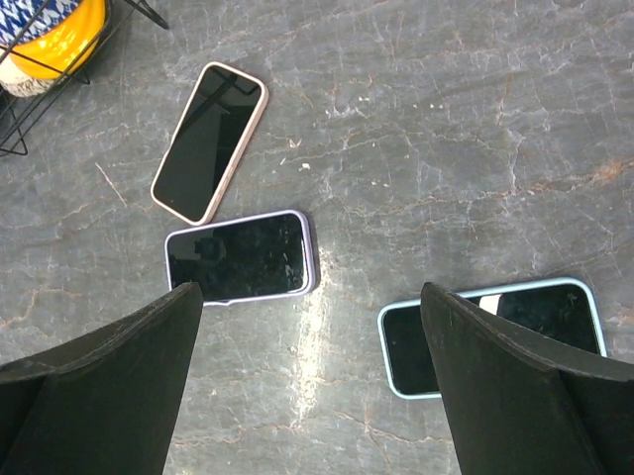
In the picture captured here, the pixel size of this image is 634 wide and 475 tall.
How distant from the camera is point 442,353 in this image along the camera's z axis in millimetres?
124

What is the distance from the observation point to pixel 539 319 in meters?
0.273

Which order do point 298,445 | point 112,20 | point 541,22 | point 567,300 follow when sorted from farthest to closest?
point 112,20 > point 298,445 > point 541,22 > point 567,300

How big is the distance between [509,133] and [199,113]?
0.278 meters

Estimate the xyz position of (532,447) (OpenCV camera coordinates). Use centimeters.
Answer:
(4.2, 4.1, 7.5)

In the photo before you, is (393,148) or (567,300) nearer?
(567,300)

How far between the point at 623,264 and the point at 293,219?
24.7cm

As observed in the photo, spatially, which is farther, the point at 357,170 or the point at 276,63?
the point at 276,63

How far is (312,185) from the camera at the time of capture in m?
0.347

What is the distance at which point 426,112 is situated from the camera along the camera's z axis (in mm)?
316

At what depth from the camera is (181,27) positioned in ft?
1.320

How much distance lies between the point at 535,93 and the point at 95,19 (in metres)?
0.422

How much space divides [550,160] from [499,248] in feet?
0.244

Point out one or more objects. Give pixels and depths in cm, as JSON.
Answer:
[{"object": "pink case", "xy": [210, 142], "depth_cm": 37.2}, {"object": "lilac case", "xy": [239, 255], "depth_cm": 35.7}, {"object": "light blue case", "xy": [549, 315], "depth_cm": 27.1}]

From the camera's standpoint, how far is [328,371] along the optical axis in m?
0.336

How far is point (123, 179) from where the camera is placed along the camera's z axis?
0.422 metres

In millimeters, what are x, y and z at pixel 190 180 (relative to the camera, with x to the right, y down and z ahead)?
(-122, -57, 378)

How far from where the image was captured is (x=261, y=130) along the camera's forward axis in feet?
1.204
